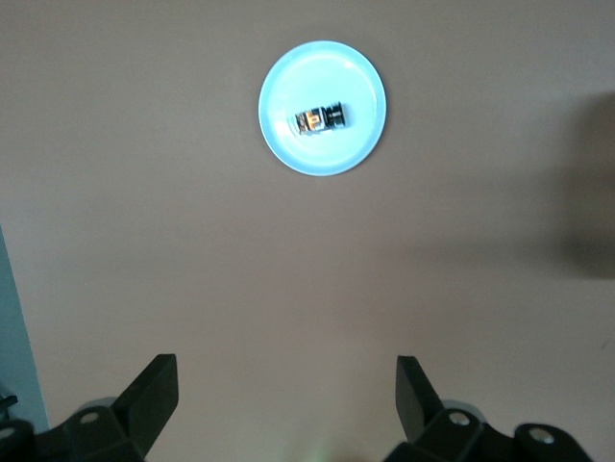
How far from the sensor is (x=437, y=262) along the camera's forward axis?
572 millimetres

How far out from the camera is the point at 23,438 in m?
0.10

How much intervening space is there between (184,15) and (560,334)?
2.452 feet

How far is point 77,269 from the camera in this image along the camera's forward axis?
2.264ft

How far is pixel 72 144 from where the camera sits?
635 millimetres

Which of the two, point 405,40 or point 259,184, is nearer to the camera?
point 405,40

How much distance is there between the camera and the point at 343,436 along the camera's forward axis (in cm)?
67.0

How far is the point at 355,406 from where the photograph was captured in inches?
25.70

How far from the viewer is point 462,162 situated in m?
0.53

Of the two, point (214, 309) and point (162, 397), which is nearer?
point (162, 397)

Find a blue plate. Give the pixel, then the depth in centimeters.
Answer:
(322, 154), 56.0 centimeters

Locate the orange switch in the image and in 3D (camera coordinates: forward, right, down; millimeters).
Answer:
(320,118), at (520, 14, -162)

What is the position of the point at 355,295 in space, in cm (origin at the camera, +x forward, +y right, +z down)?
(60.7, 7.2, 9.9)

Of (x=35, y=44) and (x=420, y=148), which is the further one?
(x=35, y=44)

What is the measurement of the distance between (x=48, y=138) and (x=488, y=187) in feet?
2.38

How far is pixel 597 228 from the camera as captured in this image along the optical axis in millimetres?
523

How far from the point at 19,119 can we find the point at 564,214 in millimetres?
892

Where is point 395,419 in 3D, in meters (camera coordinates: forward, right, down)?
(0.644, 0.148, 0.320)

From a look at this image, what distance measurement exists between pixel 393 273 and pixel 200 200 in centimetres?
33.6
